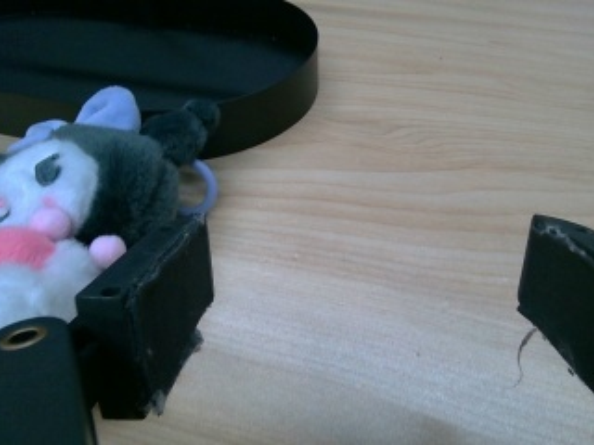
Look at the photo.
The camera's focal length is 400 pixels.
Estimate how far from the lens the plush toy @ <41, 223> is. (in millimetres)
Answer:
around 119 millimetres
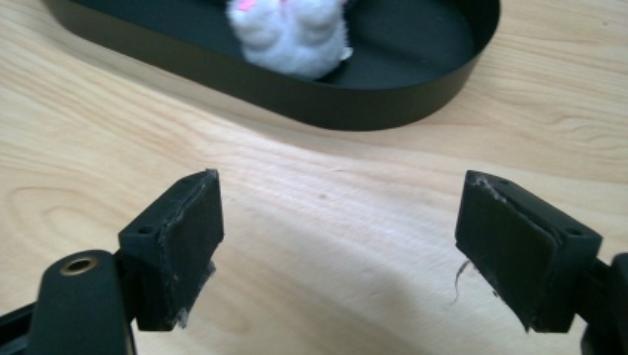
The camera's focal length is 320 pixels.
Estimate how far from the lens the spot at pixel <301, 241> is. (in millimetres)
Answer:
around 136 millimetres
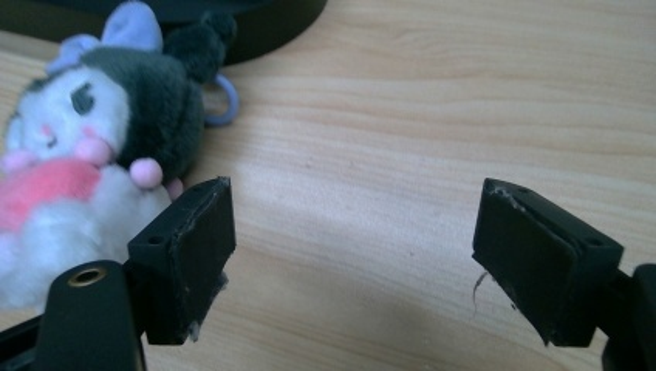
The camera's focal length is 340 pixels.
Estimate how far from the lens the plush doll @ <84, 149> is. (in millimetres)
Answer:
around 106 millimetres
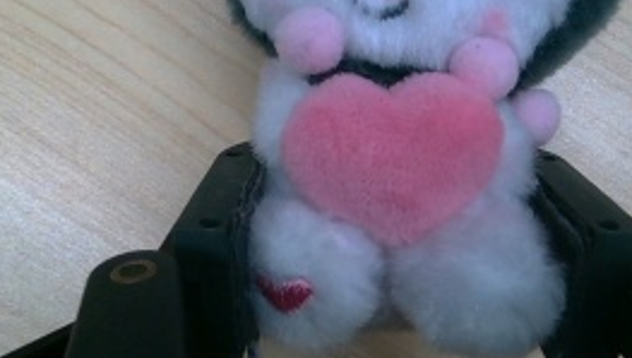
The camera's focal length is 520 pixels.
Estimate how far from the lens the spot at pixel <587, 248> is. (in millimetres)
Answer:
around 69 millimetres
